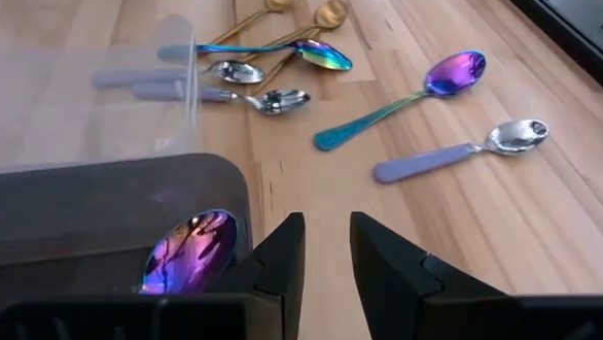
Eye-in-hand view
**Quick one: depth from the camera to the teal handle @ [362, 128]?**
30 cm

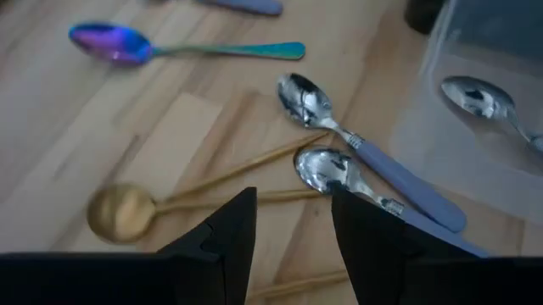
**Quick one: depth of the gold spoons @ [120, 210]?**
18 cm

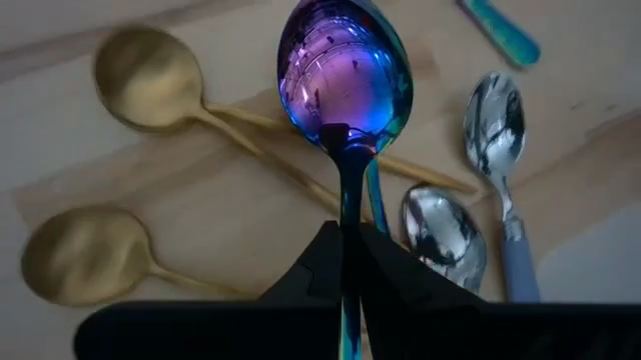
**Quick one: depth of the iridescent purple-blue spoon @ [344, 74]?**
9 cm

